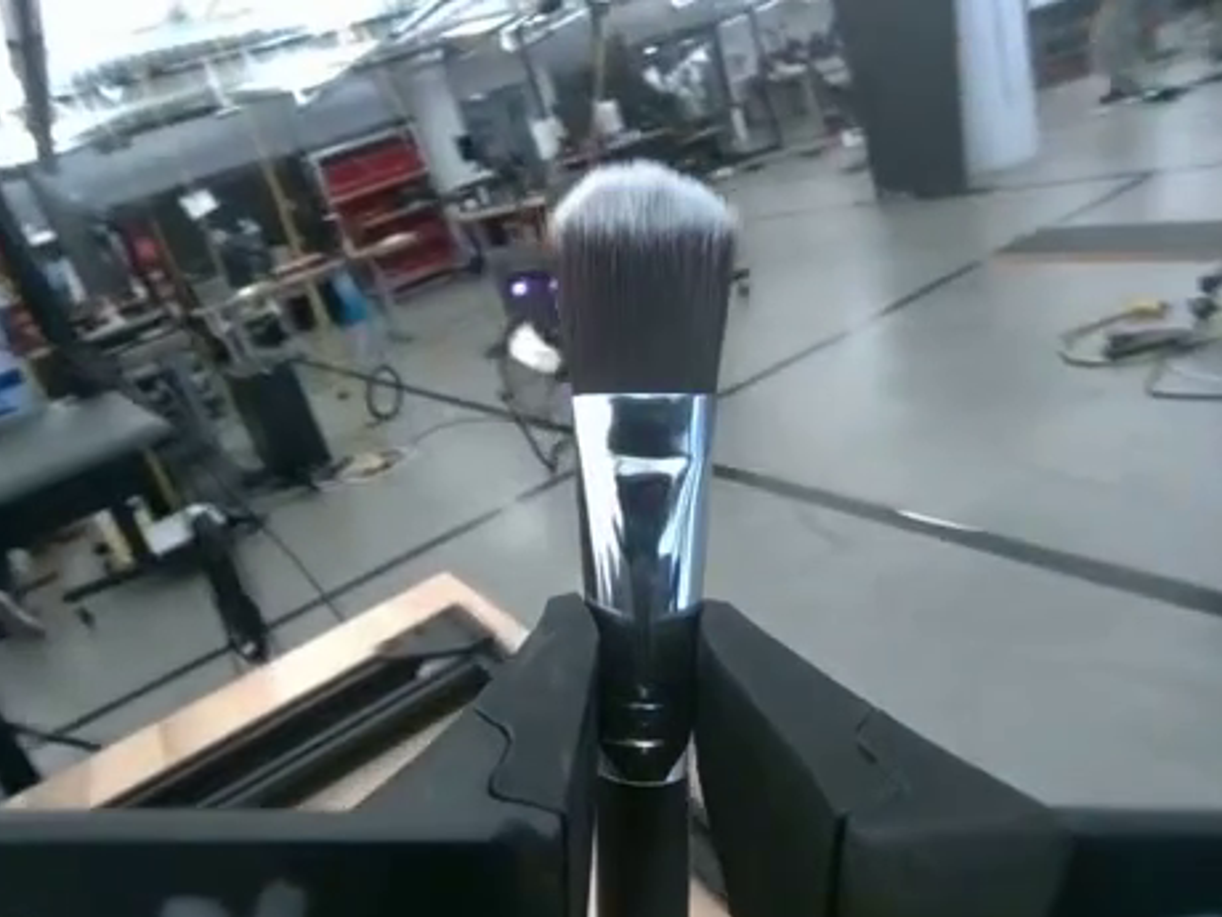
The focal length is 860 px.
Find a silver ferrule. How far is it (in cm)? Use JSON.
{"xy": [644, 434], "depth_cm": 9.8}
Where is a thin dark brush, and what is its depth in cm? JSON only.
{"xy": [644, 224], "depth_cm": 9.4}
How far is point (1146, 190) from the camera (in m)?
4.10
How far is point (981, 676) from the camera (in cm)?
159.2
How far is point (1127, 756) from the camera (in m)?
1.33
